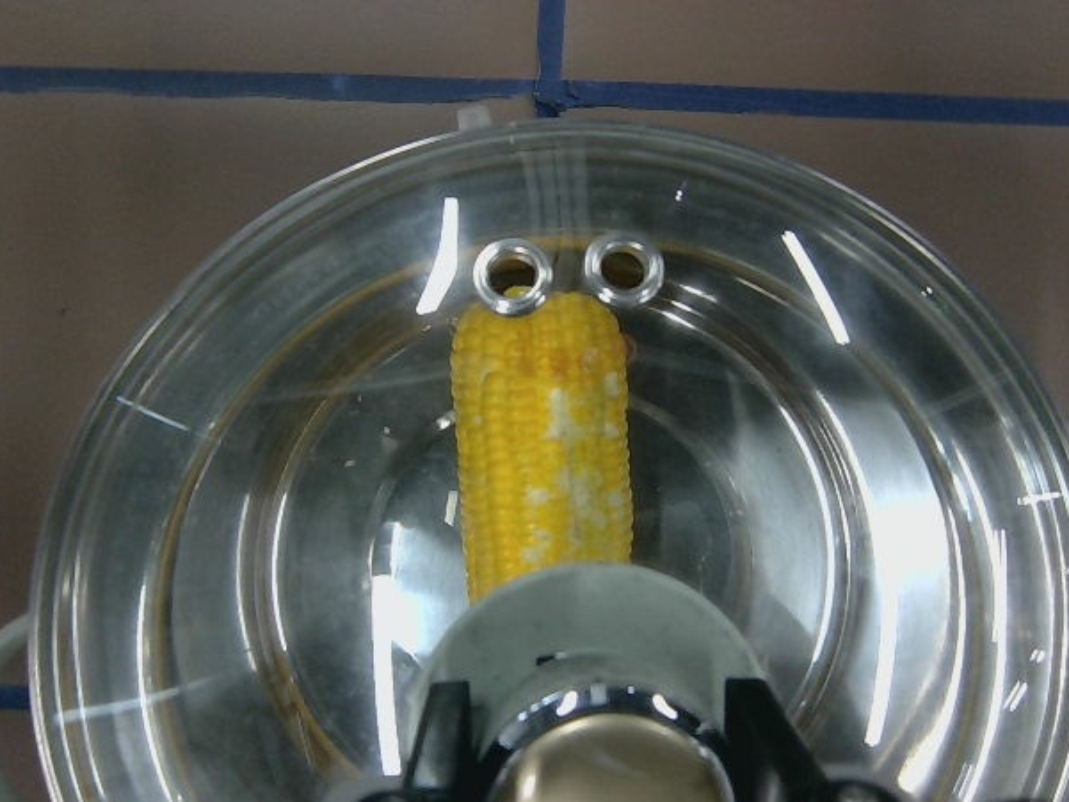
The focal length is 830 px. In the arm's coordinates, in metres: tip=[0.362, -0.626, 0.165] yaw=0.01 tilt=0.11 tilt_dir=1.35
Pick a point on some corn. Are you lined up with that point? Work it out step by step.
Corn: pixel (541, 374)
Spot straight below the gripper: (596, 724)
Error right in the image ≈ -0.008 m
Error up in the image ≈ 0.072 m
Image right, in the arm's axes = (cos(yaw), sin(yaw)) = (cos(0.01), sin(0.01)) = (1.000, 0.010)
Image up, in the arm's axes = (-sin(yaw), cos(yaw)) = (-0.010, 1.000)
Move = error right × image right + error up × image up = -0.008 × (1.000, 0.010) + 0.072 × (-0.010, 1.000) = (-0.009, 0.072) m
Target = tip + move = (0.362, -0.626) + (-0.009, 0.072) = (0.353, -0.554) m
Distance to move = √((-0.009)² + 0.072²) = 0.073 m
Lined up (within 0.02 m)? 0.073 ≥ 0.02, so no
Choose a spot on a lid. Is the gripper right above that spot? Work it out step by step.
Lid: pixel (858, 470)
Spot straight below the gripper: (596, 724)
Error right in the image ≈ 0.075 m
Error up in the image ≈ 0.044 m
Image right, in the arm's axes = (cos(yaw), sin(yaw)) = (cos(0.01), sin(0.01)) = (1.000, 0.010)
Image up, in the arm's axes = (-sin(yaw), cos(yaw)) = (-0.010, 1.000)
Move = error right × image right + error up × image up = 0.075 × (1.000, 0.010) + 0.044 × (-0.010, 1.000) = (0.075, 0.045) m
Target = tip + move = (0.362, -0.626) + (0.075, 0.045) = (0.437, -0.581) m
Distance to move = √(0.075² + 0.045²) = 0.087 m
Lined up (within 0.02 m)? 0.087 ≥ 0.02, so no
